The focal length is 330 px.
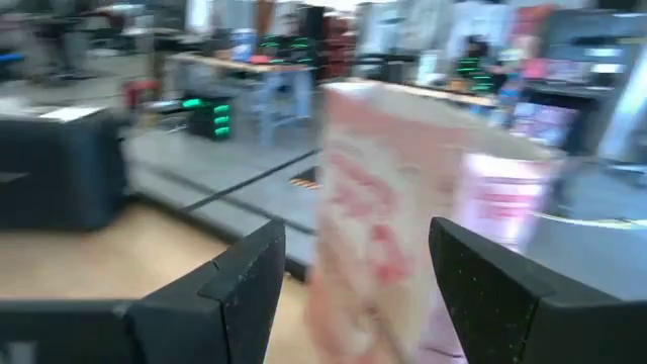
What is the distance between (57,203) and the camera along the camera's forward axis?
477 mm

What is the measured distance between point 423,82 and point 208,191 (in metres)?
2.124

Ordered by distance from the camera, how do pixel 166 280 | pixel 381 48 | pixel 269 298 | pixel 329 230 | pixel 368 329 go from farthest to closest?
1. pixel 381 48
2. pixel 166 280
3. pixel 329 230
4. pixel 368 329
5. pixel 269 298

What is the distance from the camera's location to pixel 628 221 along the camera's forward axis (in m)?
2.665

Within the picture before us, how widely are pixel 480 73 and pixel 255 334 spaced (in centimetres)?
325.8

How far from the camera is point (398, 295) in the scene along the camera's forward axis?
223 millimetres

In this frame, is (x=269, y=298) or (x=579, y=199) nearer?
(x=269, y=298)

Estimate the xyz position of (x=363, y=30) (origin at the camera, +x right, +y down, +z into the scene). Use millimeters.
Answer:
(597, -2164, 4713)

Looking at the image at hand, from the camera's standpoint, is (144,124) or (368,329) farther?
(144,124)

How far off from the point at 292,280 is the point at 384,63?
2.920 meters

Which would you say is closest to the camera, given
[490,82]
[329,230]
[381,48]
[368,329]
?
[368,329]

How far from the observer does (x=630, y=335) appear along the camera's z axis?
1.66 inches

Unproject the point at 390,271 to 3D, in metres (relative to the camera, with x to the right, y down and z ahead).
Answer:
(0.049, 0.065, 0.234)

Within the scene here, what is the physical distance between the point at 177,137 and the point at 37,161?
11.857 ft

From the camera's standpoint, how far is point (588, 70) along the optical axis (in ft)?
7.437

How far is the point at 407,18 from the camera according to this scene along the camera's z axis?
13.461ft

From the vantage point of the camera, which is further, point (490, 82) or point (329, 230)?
point (490, 82)

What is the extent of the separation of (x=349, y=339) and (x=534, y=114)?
341.2 cm

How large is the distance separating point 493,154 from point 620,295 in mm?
2402

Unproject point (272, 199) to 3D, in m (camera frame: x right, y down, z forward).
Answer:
(-0.384, 0.146, 2.547)

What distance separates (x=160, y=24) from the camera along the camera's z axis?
3.829 m

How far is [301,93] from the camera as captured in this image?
13.837ft

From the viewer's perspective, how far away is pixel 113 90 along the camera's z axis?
15.526 ft
